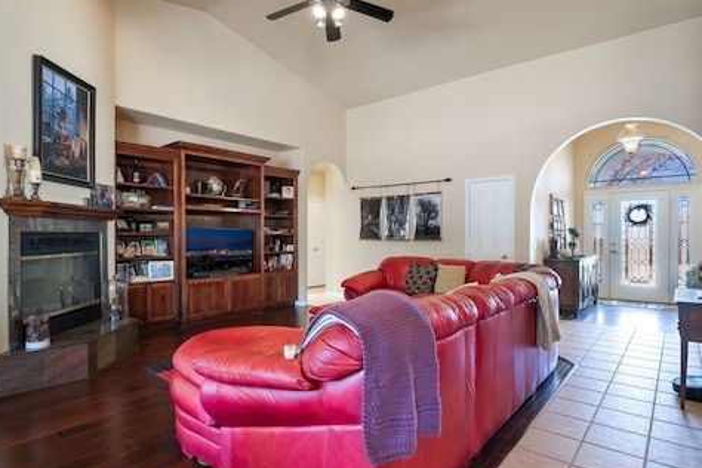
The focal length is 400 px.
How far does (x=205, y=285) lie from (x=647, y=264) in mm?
7885

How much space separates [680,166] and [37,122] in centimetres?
941

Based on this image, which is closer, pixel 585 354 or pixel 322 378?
pixel 322 378

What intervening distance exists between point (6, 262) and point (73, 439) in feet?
5.35

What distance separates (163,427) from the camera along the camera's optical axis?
8.19ft

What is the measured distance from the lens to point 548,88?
19.0 feet

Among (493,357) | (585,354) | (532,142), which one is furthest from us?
(532,142)

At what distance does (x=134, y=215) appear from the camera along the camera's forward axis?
5456mm

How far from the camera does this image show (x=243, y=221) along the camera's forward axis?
6.54m

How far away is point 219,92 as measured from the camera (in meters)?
5.90

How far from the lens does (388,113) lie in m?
7.41

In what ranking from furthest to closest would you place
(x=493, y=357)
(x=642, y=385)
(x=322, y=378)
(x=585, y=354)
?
(x=585, y=354)
(x=642, y=385)
(x=493, y=357)
(x=322, y=378)

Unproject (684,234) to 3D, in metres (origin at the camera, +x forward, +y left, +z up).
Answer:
(7.14, -5.94, -0.03)

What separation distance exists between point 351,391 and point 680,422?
2620mm

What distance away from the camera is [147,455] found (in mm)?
2169

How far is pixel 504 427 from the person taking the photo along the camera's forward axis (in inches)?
99.8

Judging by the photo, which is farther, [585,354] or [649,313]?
[649,313]

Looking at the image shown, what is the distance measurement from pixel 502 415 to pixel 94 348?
134 inches

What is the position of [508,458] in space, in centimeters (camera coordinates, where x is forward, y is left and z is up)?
(217, -89, -127)

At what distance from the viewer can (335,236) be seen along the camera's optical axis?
8.31m

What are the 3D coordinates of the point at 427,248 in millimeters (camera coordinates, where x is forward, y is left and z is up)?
(6959, -1329, -265)

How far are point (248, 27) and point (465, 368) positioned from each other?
5782mm

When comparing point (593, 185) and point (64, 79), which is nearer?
point (64, 79)
